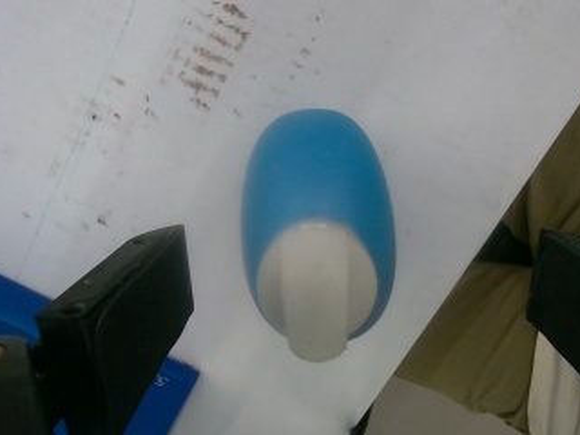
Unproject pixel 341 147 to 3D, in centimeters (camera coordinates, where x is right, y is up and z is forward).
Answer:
(1.8, 2.4, 13.2)

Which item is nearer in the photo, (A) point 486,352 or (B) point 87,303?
(B) point 87,303

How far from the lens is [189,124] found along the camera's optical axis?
287 millimetres

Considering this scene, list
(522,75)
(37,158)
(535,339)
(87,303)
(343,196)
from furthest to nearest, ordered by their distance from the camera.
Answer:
(535,339)
(37,158)
(522,75)
(343,196)
(87,303)

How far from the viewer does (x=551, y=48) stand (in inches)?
10.07

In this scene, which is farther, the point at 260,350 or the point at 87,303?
the point at 260,350

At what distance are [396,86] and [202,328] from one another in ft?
0.775

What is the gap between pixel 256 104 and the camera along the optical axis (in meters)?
0.281

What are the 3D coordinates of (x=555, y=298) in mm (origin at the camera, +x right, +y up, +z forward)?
(59, -18, 83)

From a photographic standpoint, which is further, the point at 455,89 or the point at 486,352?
the point at 486,352

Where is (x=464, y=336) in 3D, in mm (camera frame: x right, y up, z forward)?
(187, -127, 406)

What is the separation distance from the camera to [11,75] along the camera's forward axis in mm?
292

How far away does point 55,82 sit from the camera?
290 millimetres

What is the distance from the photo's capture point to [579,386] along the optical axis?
1.159 feet

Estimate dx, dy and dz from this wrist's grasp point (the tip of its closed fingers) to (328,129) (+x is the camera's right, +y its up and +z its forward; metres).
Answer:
(-0.005, 0.038, 0.022)

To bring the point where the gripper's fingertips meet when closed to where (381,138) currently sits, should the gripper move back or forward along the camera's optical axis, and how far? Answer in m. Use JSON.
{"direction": "forward", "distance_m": 0.166}

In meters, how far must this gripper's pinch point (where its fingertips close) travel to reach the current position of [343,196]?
0.016

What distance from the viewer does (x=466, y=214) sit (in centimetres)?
28.4

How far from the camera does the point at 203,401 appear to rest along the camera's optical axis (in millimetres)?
333

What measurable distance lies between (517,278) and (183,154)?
37.1 cm

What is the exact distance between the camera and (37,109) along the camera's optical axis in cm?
29.5

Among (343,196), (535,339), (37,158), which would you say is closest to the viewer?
(343,196)

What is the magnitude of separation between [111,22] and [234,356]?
0.859 ft

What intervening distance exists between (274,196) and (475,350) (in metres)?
0.372

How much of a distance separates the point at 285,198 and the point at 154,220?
0.209 meters

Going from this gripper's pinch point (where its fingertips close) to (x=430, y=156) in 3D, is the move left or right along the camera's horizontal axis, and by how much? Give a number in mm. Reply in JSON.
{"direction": "right", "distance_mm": 84}

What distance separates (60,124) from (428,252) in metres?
0.287
